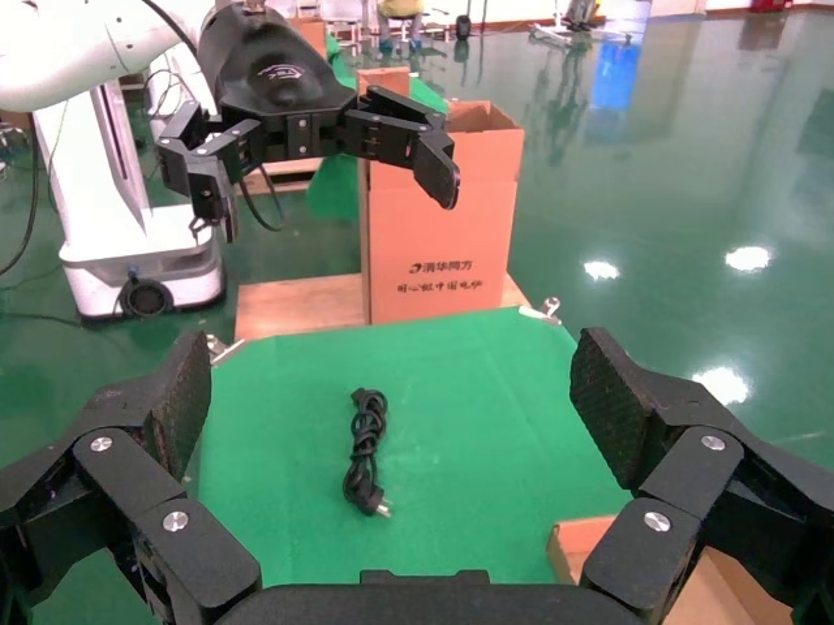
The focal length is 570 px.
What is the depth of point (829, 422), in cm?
150.2
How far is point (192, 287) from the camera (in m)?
2.125
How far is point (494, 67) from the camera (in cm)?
460.8
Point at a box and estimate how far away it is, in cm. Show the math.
Pixel: (433, 248)
Edges: (362, 212), (512, 212)
Size in the image = 512 - 362 = 150 px
True size: about 38.0 cm
Depth = focal length * true size / size in the image = 570 * 38.0 / 150 = 144.4 cm
